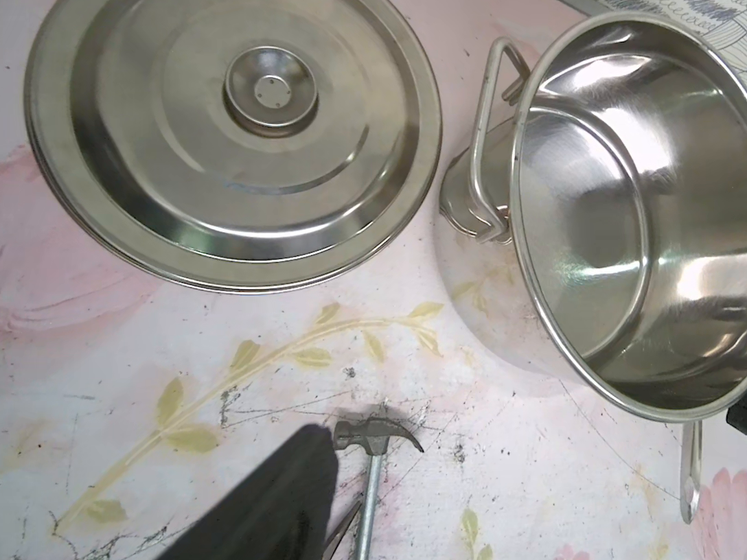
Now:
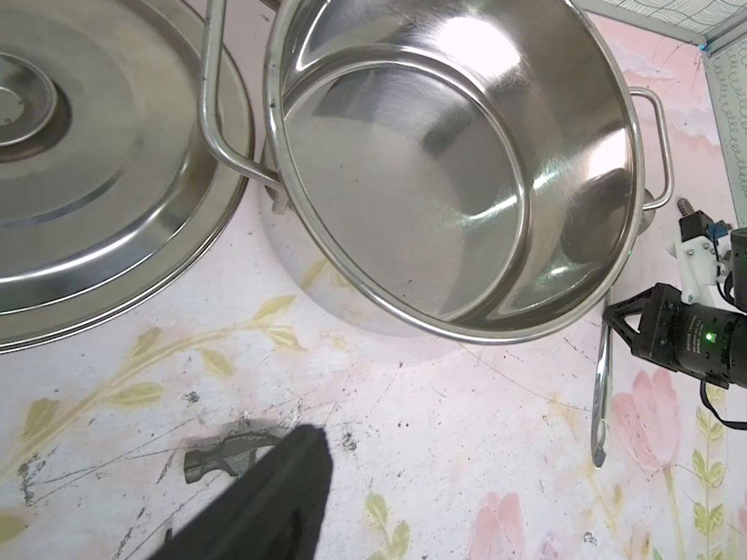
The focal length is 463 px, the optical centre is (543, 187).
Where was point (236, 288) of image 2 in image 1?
[400, 285]
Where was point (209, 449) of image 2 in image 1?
[355, 423]
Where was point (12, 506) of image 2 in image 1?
[211, 425]
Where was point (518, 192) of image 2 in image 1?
[641, 256]
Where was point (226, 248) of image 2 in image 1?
[400, 248]
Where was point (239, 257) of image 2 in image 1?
[408, 258]
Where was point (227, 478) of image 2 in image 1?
[361, 455]
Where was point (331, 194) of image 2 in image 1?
hidden
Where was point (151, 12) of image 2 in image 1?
[387, 34]
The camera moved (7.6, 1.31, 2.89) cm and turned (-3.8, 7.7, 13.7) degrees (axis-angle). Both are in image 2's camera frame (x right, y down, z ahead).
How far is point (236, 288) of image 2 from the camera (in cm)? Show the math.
Same point in image 1: (400, 285)
Lens distortion: small
Without the rotation = (400, 285) rotated by (3.8, -7.7, -13.7) degrees = (357, 297)
Disparity in x = 357 − 236 = 121 px
Pixels from centre = 357 − 543 = -186 px
Depth = (focal length × move right − pixels from centre × move ahead) / disparity = (463 × 7.6 − (-186) × 2.89) / 121 = (3518.8 − (-537.54)) / 121 = 4056.34 / 121 = 33.5 cm
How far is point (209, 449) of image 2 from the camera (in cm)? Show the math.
Same point in image 1: (355, 423)
Lens distortion: small, but non-square pixels can throw off triangulation
Estimated depth ≈ 30.8 cm
